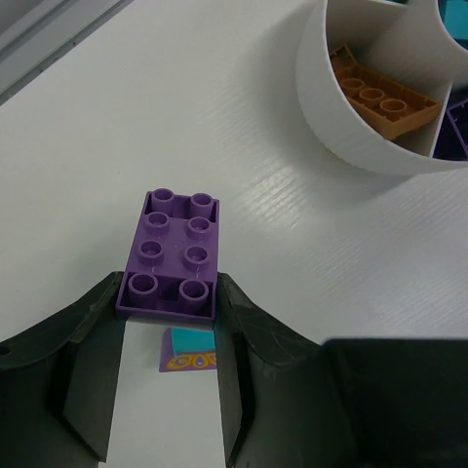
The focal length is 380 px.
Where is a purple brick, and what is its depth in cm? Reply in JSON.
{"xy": [173, 249], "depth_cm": 13.5}
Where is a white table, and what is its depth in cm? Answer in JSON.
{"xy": [15, 195], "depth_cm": 31.2}
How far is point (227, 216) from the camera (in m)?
0.300
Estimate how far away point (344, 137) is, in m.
0.232
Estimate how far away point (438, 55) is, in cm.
18.4
